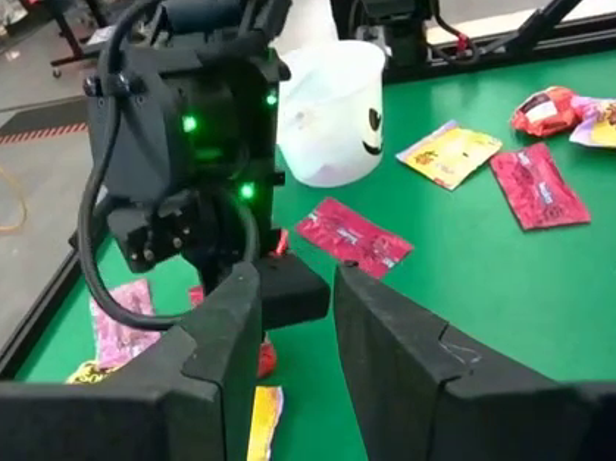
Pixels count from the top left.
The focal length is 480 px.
TCP lateral offset to the red candy wrapper at pixel (546, 203) - right: 25 centimetres
end effector to the red candy wrapper at pixel (546, 203) axial - 30 centimetres
